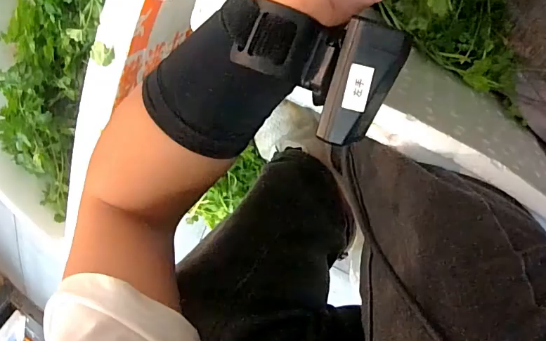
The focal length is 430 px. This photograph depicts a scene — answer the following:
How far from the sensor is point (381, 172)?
0.947 ft

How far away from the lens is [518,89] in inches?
14.57

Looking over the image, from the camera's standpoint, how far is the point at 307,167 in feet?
1.79

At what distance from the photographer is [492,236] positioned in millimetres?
210

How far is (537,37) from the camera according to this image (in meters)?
0.33

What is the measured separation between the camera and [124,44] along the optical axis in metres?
0.34

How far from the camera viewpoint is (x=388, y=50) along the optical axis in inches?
8.02

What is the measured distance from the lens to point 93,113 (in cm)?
37.7
